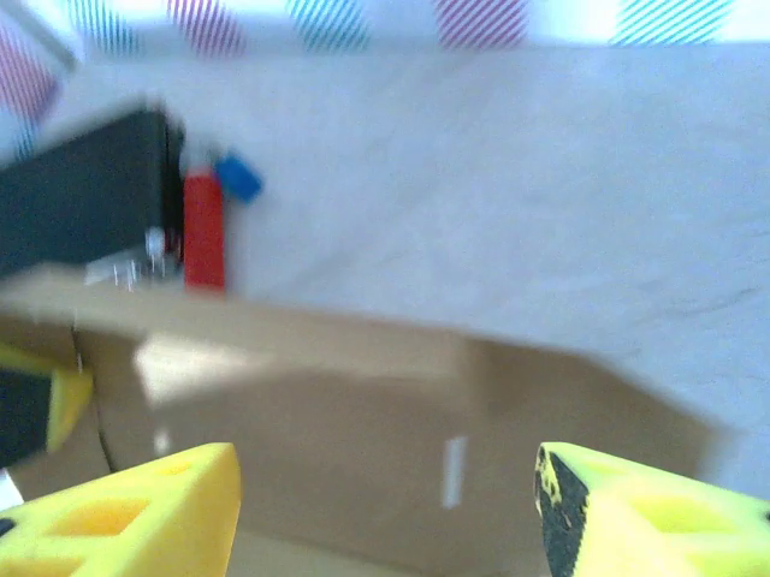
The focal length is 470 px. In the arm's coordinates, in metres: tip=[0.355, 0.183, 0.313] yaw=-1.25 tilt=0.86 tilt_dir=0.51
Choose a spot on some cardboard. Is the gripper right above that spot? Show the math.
Cardboard: pixel (386, 438)
Spot straight below the gripper: (471, 475)
Offset right in the image ≈ -0.028 m
Offset up in the image ≈ 0.015 m
Image right, in the arm's axes = (cos(yaw), sin(yaw)) = (cos(-1.25), sin(-1.25)) = (0.315, -0.949)
Image up, in the arm's axes = (-sin(yaw), cos(yaw)) = (0.949, 0.315)
Move = offset right × image right + offset up × image up = -0.028 × (0.315, -0.949) + 0.015 × (0.949, 0.315) = (0.005, 0.031) m
Goal = tip + move = (0.355, 0.183) + (0.005, 0.031) = (0.360, 0.214) m
Length of the move = √(0.005² + 0.031²) = 0.031 m
Lined up (within 0.02 m)? 0.031 ≥ 0.02, so no
